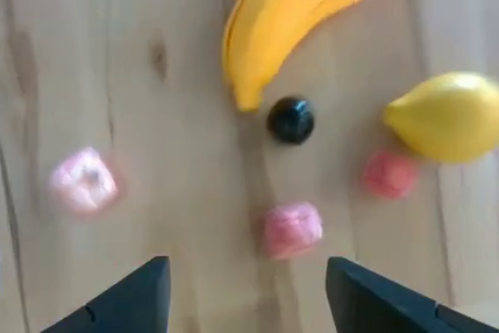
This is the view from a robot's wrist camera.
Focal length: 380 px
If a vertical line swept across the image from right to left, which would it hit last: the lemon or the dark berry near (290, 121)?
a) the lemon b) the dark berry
b
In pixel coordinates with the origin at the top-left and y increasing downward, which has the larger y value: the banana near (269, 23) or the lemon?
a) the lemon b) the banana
a
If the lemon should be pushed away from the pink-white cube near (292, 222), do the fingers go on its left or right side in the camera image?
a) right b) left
b
